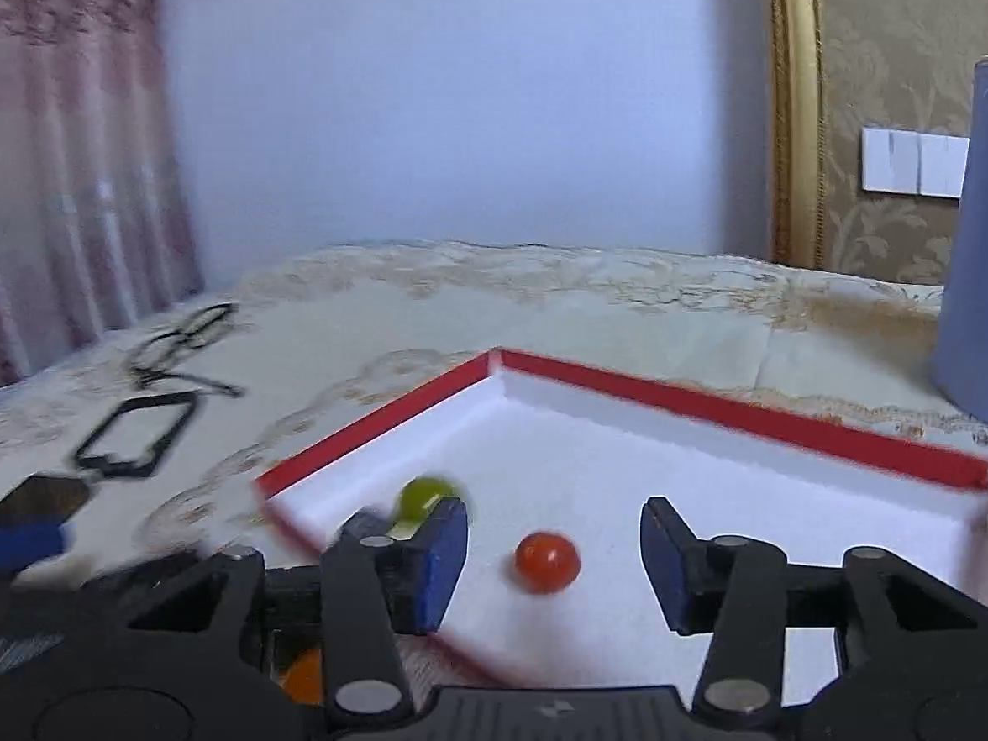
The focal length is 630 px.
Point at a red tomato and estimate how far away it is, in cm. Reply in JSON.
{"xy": [544, 558], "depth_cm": 24.2}
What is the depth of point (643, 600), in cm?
24.2
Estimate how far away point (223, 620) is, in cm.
6.7
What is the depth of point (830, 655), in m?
0.194
